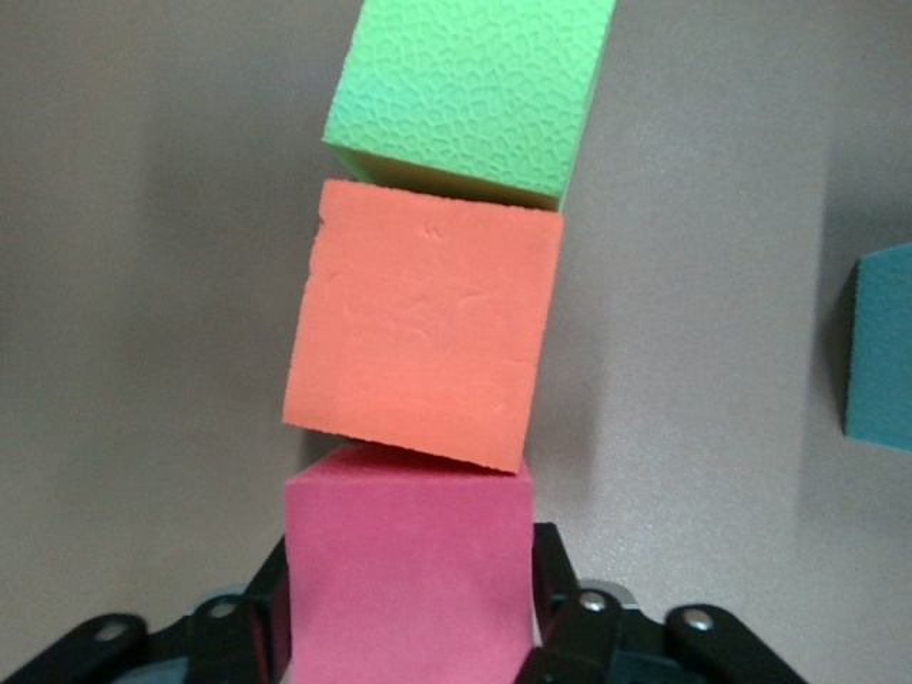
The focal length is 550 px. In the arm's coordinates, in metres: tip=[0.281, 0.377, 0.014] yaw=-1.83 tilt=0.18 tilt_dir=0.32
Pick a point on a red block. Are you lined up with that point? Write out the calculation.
Red block: pixel (411, 570)
Going straight down, the gripper lands at: (422, 544)
Error right in the picture ≈ 0.003 m
Error up in the picture ≈ 0.007 m, ignoring height (the point only appears below the landing spot because of the viewpoint)
Picture right, in the arm's axes = (cos(yaw), sin(yaw)) = (cos(-1.83), sin(-1.83)) = (-0.256, -0.967)
Picture up, in the arm's axes = (-sin(yaw), cos(yaw)) = (0.967, -0.256)
Move = error right * picture right + error up * picture up = 0.003 * (-0.256, -0.967) + 0.007 * (0.967, -0.256) = (0.006, -0.005) m
Target = tip + move = (0.281, 0.377) + (0.006, -0.005) = (0.287, 0.372) m
Length of the move = sqrt(0.006^2 + (-0.005)^2) = 0.008 m
Lined up (within 0.02 m)? 0.008 < 0.02, so yes
